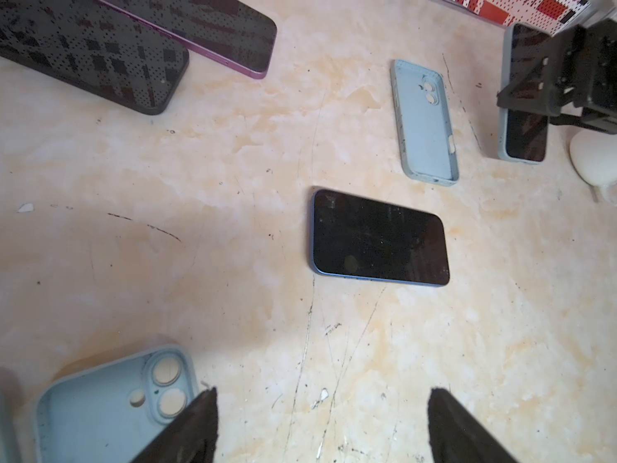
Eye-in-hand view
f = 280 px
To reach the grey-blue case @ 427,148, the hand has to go right.
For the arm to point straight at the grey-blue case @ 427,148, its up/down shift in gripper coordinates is 0.04 m up.
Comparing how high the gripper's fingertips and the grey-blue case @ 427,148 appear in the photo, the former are lower.
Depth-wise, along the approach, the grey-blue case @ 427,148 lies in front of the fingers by 0.27 m.
